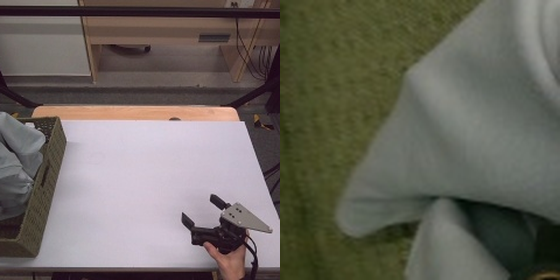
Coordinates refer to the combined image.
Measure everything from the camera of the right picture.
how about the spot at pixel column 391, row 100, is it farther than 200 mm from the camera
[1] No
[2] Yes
2
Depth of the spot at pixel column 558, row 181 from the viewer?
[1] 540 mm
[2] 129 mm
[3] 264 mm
2
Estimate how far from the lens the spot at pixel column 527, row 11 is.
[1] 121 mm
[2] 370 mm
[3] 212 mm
1
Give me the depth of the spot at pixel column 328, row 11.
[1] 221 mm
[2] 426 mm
2
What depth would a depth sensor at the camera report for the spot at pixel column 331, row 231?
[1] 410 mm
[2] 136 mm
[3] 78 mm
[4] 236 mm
1
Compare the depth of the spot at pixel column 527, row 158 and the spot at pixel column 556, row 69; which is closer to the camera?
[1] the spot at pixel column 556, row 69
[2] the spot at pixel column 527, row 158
1
